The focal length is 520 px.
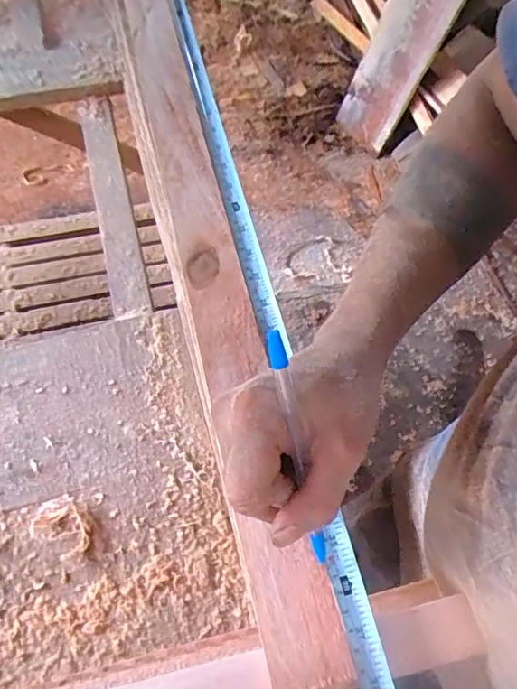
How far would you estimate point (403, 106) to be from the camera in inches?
68.87

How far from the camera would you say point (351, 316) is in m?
0.310

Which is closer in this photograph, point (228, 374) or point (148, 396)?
point (228, 374)

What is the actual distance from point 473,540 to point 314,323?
4.124 feet

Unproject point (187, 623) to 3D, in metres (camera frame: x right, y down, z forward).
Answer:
(-0.056, 0.220, 0.393)

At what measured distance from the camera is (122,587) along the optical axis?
0.411 m

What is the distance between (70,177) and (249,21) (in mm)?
1053

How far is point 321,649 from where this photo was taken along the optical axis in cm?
25.8

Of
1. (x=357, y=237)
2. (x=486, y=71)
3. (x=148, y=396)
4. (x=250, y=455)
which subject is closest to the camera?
(x=250, y=455)

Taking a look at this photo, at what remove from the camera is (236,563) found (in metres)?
0.415

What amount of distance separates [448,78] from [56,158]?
132.4cm

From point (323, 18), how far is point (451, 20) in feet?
2.881

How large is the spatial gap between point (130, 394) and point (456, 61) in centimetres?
170.5

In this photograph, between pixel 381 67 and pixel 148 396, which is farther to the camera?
pixel 381 67

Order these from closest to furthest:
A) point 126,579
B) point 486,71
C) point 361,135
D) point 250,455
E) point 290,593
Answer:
point 250,455 < point 290,593 < point 486,71 < point 126,579 < point 361,135

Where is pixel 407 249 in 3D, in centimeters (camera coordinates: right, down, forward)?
(9.2, -5.8, 32.3)

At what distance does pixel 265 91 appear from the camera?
2.018 m

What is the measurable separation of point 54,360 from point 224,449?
0.340 m

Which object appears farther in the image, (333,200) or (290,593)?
(333,200)

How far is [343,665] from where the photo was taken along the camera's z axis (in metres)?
0.253

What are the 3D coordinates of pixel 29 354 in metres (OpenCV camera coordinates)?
(-0.233, 0.012, 0.542)

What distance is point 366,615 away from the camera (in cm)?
26.9

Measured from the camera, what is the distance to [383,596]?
32.2 centimetres
